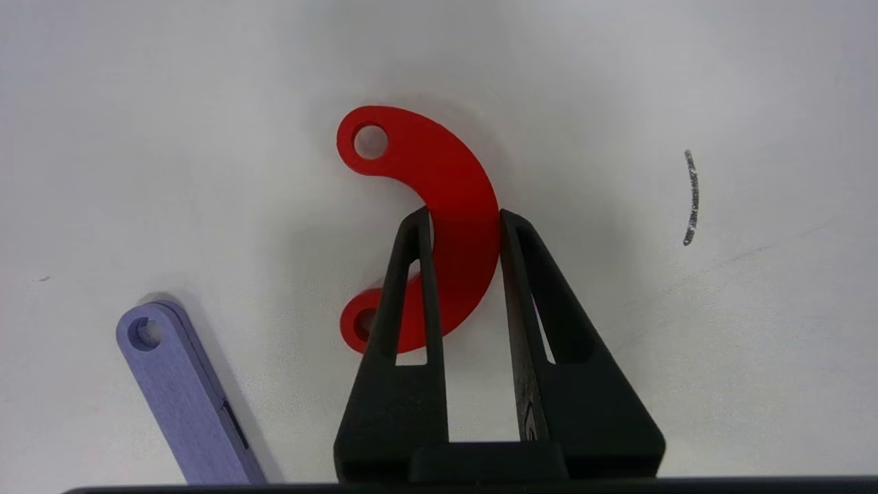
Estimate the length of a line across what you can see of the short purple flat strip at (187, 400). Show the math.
True span ≈ 2.1 cm
Edges: (154, 417), (221, 385)
Span in the image = sqrt((221 - 154)^2 + (417 - 385)^2) = 74 px
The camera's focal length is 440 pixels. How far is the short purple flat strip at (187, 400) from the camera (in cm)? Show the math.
Depth = focal length * true span / span in the image = 440 * 2.1 / 74 = 12.5 cm
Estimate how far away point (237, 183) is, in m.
0.133
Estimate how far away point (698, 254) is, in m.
0.127
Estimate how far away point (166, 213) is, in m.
0.134
